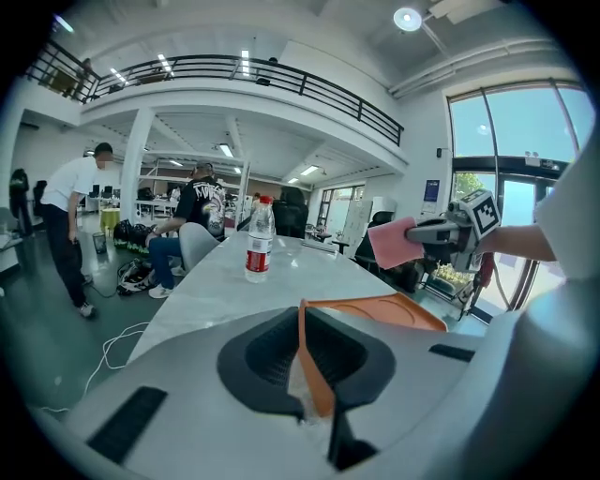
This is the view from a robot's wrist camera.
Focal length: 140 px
how far is the spot at x=372, y=207 from the box seen at x=384, y=310 in real life
Reply in plain English.
Straight-line distance, the box seen at x=384, y=310 to the spot at x=372, y=207: 11.4 ft.

Could you estimate how far the spot at x=372, y=207 is from the camera? Answer in a sentence.
The estimated depth of the spot at x=372, y=207 from the camera is 10.4 ft.

What is the distance between the camera and the box seen at x=384, y=310? Answer in a sentence.
The estimated depth of the box seen at x=384, y=310 from the camera is 0.7 ft.

Depth of the spot at x=396, y=157 from the viewer? Answer in a sentence.
The distance from the camera to the spot at x=396, y=157 is 8.4 ft.

